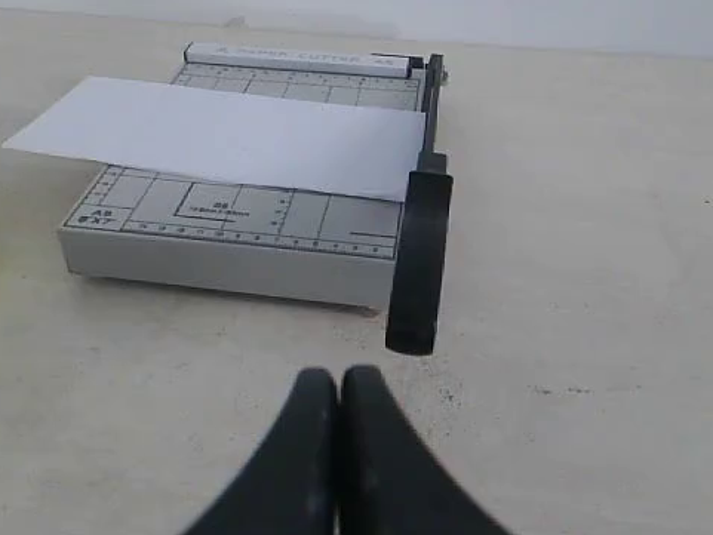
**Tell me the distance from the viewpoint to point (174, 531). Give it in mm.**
288mm

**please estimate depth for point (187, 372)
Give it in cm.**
34.9cm

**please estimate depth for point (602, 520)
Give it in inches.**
11.6in

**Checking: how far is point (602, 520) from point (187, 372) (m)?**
0.190m

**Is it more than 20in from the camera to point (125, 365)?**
no

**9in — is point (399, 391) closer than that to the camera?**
no

